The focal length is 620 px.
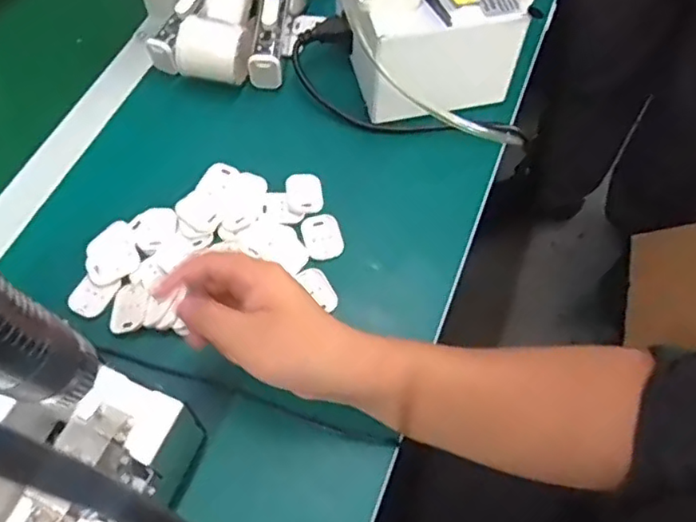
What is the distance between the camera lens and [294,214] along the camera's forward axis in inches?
20.31

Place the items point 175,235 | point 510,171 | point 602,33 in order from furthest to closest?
point 510,171
point 602,33
point 175,235

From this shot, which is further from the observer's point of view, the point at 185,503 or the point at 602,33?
the point at 602,33

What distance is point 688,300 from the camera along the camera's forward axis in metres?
0.896

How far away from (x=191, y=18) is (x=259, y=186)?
0.175 metres

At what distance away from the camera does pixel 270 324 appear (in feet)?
1.214

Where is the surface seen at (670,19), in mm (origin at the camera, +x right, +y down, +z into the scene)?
(439, -331, 853)

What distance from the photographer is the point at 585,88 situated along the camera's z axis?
1.067m

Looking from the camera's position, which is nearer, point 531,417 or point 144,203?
point 531,417

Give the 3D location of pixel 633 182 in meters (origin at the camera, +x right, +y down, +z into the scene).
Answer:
(0.506, -0.141, 1.117)

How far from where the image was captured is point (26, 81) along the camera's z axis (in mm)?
986

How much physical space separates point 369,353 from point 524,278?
3.612 feet

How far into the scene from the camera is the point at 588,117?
111.2cm

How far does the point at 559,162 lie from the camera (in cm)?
122.1

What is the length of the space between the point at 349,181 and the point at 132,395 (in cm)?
33.0

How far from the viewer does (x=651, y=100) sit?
1005 millimetres

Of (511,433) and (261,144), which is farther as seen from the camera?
(261,144)

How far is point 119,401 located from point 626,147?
39.45 inches

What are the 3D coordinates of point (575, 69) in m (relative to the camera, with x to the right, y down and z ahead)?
(0.380, -0.322, 1.043)

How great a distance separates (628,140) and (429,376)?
88.2 centimetres

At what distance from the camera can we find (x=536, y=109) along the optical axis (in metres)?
1.154

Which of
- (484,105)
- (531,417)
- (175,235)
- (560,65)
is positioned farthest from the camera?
(560,65)

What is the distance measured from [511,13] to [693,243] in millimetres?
579
